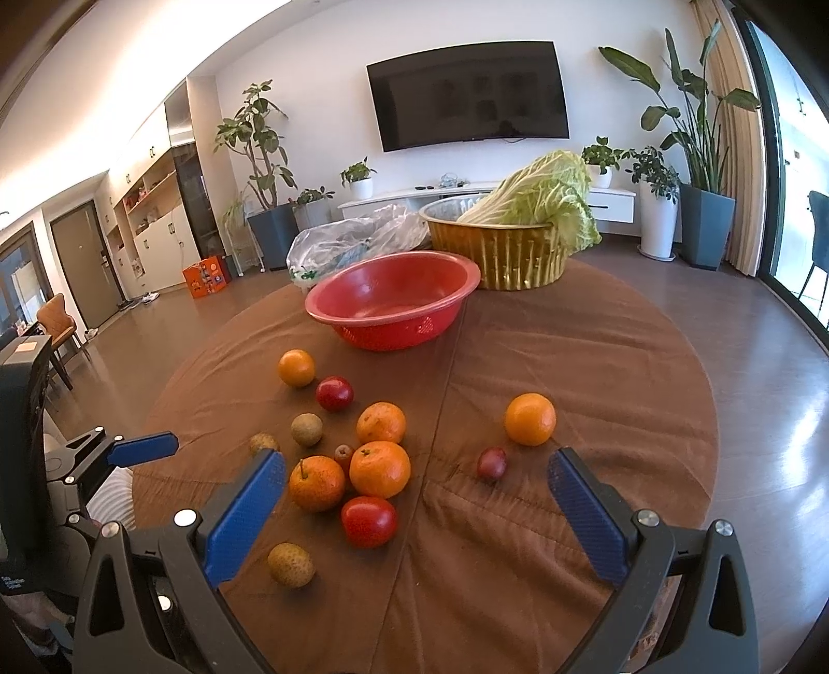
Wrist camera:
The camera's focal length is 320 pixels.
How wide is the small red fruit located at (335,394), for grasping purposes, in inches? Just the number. 1.2
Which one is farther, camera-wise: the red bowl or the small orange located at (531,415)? red bowl
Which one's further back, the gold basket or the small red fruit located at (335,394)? gold basket
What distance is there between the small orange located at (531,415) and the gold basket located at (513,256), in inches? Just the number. 9.7
